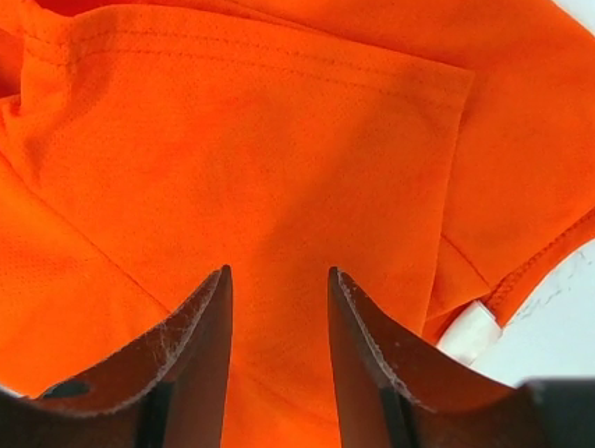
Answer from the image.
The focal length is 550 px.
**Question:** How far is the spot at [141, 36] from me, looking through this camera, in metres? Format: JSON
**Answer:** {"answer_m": 0.162}

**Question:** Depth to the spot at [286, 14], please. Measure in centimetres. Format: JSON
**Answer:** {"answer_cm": 18.1}

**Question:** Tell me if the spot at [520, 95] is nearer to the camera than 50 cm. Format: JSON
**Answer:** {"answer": true}

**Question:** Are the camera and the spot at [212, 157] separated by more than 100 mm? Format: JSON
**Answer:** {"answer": true}

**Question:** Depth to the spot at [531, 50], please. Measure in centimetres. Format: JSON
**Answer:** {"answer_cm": 19.7}

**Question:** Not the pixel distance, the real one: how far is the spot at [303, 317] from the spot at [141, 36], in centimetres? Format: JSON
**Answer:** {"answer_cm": 11.0}

